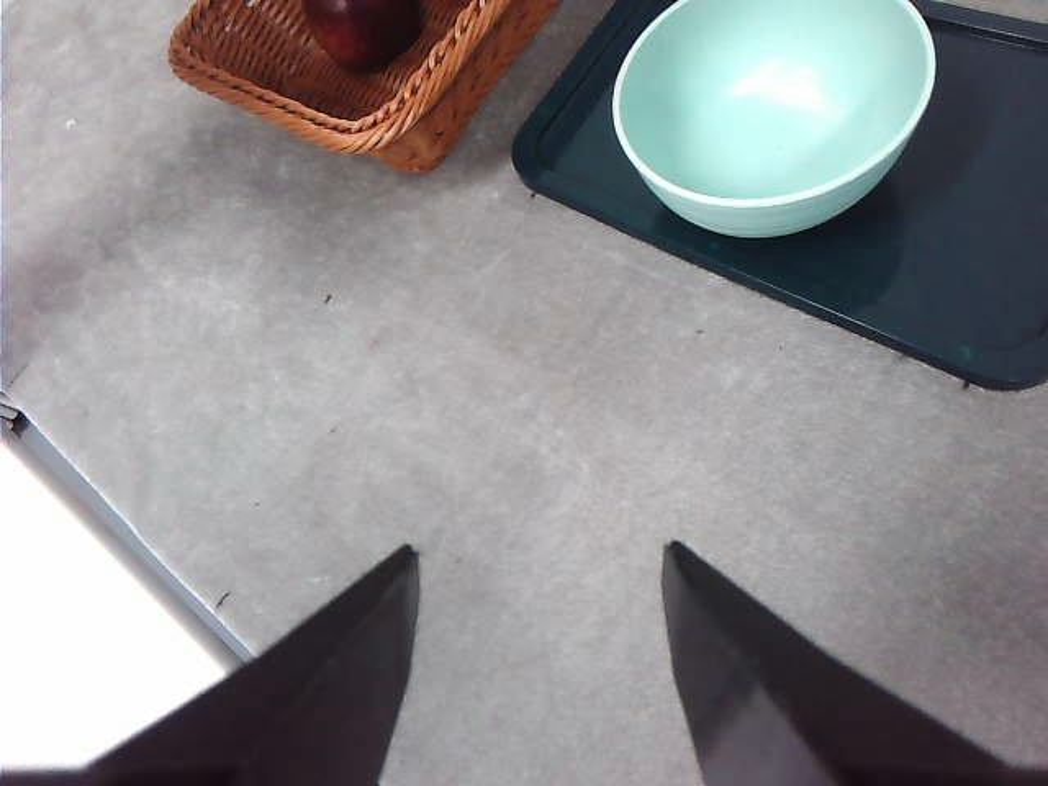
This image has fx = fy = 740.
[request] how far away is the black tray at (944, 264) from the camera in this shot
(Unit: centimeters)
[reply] 29.7 cm
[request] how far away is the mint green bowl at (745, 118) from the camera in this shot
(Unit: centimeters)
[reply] 34.8 cm
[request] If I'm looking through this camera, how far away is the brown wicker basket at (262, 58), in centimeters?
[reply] 44.7 cm
